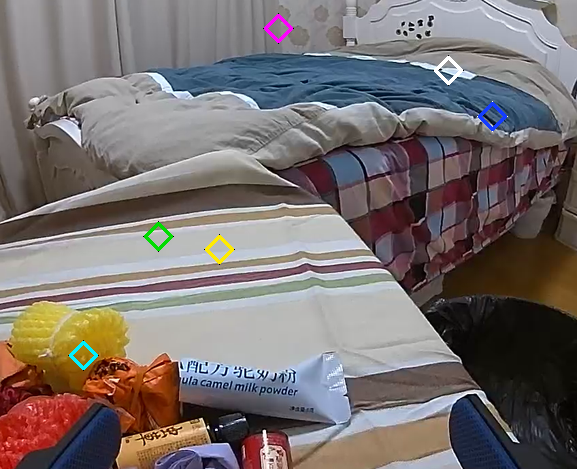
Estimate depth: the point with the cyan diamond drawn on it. 19.5 centimeters.
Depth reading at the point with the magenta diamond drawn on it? 251.2 centimeters.
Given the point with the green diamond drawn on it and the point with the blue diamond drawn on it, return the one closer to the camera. The point with the green diamond drawn on it.
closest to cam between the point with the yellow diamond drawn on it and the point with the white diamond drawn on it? The point with the yellow diamond drawn on it.
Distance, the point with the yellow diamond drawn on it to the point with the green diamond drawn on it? 7.1 centimeters.
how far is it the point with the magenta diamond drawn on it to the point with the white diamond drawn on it 132.1 centimeters.
